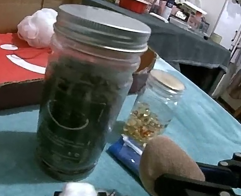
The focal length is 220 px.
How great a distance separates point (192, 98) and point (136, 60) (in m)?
0.314

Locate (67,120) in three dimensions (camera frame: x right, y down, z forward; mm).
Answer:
(-33, 14, 130)

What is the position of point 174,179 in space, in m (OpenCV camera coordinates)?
(0.035, 0.049, 0.127)

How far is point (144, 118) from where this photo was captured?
0.215 metres

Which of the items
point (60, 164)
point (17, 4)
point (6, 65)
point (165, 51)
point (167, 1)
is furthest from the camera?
point (167, 1)

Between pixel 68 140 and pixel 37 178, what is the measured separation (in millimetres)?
48

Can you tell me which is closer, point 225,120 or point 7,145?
point 7,145

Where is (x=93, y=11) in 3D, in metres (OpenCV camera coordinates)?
(-0.014, -0.054, 0.125)

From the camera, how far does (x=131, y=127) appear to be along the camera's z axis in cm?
22.9

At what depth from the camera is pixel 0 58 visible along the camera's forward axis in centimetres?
28.7

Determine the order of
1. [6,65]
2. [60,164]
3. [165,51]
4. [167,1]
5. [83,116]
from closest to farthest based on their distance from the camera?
1. [83,116]
2. [60,164]
3. [6,65]
4. [165,51]
5. [167,1]

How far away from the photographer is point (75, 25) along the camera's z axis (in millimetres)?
104

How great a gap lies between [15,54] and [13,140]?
185 mm

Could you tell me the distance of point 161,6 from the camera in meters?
1.379

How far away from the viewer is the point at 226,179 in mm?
136

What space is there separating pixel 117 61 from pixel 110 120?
0.046m

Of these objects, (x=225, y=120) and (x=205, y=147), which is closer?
(x=205, y=147)

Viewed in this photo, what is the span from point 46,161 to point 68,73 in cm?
7.7

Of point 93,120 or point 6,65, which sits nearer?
point 93,120

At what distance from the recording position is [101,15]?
0.119 m

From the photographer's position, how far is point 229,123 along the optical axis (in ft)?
1.264

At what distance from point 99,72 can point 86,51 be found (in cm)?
1.4

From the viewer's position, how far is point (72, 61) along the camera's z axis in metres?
0.114
